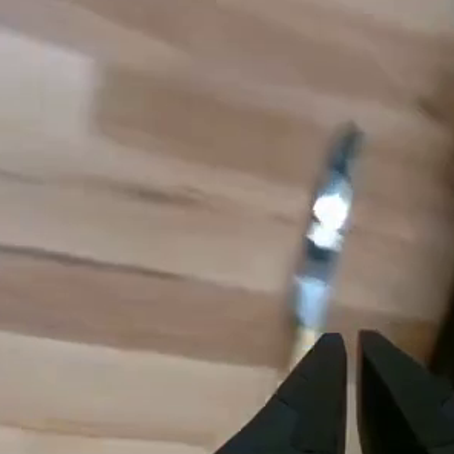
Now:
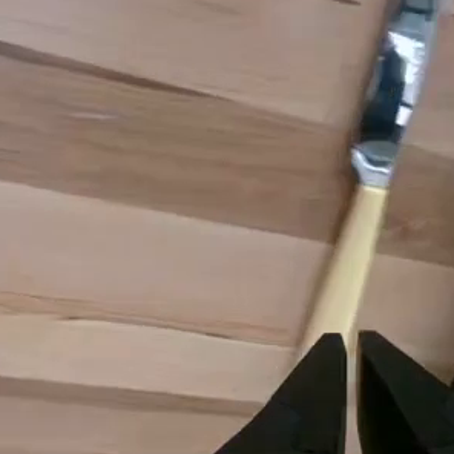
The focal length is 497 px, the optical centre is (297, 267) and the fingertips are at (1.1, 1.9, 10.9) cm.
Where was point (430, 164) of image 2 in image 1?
[349, 314]
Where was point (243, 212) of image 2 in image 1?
[219, 352]
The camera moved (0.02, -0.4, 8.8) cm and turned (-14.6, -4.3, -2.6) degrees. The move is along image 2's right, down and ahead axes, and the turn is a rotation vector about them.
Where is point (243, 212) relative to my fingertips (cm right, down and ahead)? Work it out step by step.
Match in image 1: (219, 352)
Lens distortion: small, but the parallax is too slight for a reliable depth
Estimated depth ≈ 18.2 cm
Right of the camera = (x - centre x) · depth / focal length = (243 - 297) · 18.2 / 497 = -2.0 cm
Down from the camera = (y - centre y) · depth / focal length = (212 - 267) · 18.2 / 497 = -2.0 cm
Offset = (right, down, depth) - fingertips = (-2.0, -2.0, 18.2) - (1.1, 1.9, 10.9) = (-3.1, -3.9, 7.3) cm
Between the fingers? no
